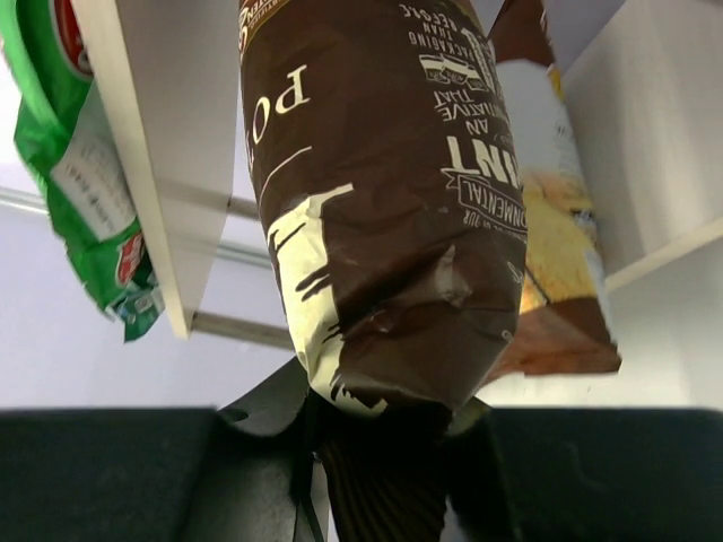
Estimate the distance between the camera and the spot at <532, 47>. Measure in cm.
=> 29cm
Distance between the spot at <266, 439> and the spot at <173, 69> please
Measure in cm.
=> 23cm
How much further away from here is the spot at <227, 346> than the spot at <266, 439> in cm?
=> 83cm
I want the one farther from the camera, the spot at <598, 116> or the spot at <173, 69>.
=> the spot at <598, 116>
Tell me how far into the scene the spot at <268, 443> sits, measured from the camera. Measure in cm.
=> 4cm
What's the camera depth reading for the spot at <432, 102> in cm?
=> 10cm
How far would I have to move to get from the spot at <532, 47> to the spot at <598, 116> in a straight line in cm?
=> 7cm
